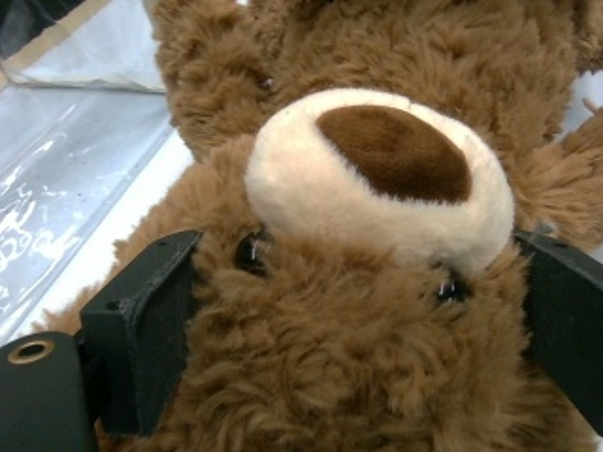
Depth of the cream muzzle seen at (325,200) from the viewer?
Maybe 8.0 centimetres.

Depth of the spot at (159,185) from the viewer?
Maybe 26.7 centimetres.

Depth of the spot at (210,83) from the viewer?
Maybe 16.8 centimetres.

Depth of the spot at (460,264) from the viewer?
Maybe 8.0 centimetres.

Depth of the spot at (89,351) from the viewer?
Maybe 6.4 centimetres.

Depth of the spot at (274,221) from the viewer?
Maybe 8.4 centimetres.

